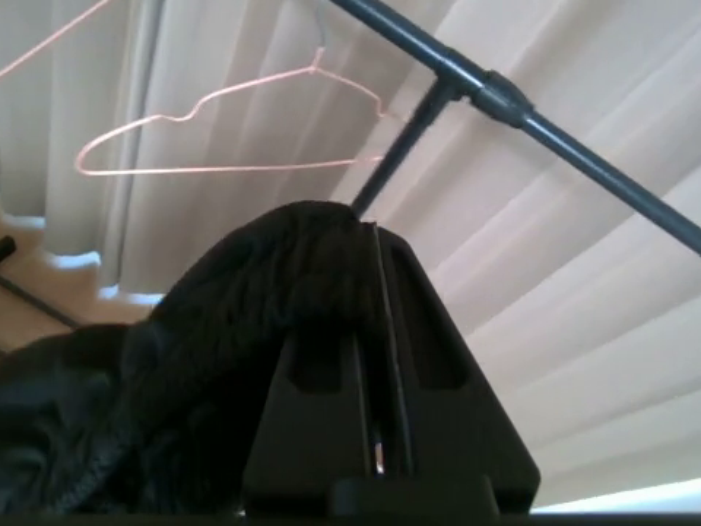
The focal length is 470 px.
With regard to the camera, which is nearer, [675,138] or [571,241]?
[675,138]

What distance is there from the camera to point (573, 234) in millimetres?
802

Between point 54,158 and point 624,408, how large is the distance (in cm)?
143.8

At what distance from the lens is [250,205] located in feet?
3.515

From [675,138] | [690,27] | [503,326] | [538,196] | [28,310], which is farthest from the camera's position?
[28,310]

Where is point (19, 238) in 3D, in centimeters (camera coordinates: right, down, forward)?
(-99.3, -7.3, 137.6)

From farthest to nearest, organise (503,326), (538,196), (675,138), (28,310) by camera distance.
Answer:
(28,310) > (503,326) > (538,196) > (675,138)

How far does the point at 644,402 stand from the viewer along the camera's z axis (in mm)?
1017

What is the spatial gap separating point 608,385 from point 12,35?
1.454m

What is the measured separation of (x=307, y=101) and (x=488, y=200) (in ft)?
1.181

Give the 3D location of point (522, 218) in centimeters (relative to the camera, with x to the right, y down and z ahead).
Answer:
(29.1, -7.5, 82.3)

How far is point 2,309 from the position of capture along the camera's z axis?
1.251m

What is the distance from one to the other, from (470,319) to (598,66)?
552 mm

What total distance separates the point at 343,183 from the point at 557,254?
1.292 ft

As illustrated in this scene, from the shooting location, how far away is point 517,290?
925mm

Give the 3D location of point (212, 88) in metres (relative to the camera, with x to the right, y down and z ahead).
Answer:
(-0.262, -0.333, 0.895)

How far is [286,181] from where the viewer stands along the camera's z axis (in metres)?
1.015

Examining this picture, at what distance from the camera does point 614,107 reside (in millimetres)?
635

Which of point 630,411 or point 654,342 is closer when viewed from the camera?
point 654,342

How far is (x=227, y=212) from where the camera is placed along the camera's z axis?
3.584 feet

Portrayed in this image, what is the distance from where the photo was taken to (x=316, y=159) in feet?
3.038

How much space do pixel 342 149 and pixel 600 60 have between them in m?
0.415

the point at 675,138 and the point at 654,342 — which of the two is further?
the point at 654,342
